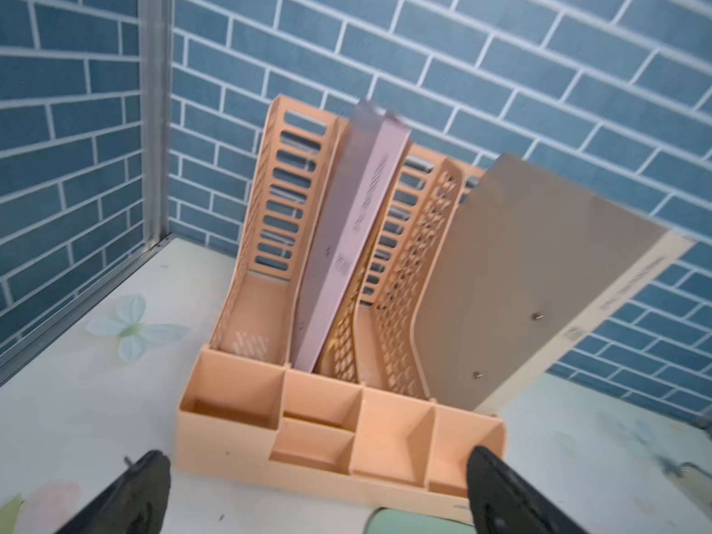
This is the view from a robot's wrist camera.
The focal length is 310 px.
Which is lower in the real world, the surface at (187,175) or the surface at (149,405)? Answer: the surface at (149,405)
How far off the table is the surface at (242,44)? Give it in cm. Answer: 31.9 cm
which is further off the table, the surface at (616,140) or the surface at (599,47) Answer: the surface at (599,47)
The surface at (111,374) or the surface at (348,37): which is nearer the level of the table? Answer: the surface at (111,374)
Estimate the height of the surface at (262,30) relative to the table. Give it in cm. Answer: 34.2 cm
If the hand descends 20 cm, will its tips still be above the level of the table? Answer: yes
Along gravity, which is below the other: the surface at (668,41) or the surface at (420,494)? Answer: the surface at (420,494)
